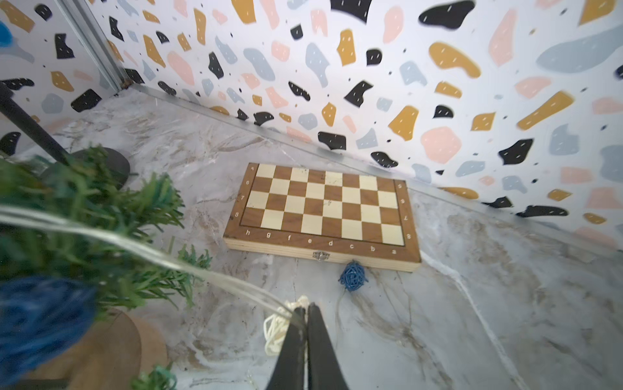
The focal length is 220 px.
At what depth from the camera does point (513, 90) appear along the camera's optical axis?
26.0 centimetres

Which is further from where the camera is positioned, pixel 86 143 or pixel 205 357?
pixel 86 143

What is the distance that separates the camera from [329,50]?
31.1cm

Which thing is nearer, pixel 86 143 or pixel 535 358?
pixel 535 358

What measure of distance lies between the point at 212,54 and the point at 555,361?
61.3 cm

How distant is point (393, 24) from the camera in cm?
26.3

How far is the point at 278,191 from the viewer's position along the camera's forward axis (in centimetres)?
30.6

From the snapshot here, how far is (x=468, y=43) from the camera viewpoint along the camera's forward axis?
24.8 cm

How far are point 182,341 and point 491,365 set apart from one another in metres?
0.324

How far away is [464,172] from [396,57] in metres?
0.205

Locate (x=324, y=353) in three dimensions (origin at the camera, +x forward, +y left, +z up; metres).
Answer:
(0.067, -0.006, -0.046)

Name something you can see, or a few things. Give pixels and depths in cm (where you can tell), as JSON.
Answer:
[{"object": "string light", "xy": [151, 253]}, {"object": "folded chessboard", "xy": [323, 213], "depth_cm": 28.9}, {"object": "blue woven ball", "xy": [352, 275], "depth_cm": 25.8}, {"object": "cream woven ball", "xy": [275, 331]}]

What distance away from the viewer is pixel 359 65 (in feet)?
1.013

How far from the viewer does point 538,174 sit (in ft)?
1.021

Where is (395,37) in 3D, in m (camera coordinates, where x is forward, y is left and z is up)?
(0.271, -0.110, 0.181)

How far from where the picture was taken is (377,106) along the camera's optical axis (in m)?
0.339

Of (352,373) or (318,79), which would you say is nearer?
(352,373)

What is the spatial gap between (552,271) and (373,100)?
32.5cm
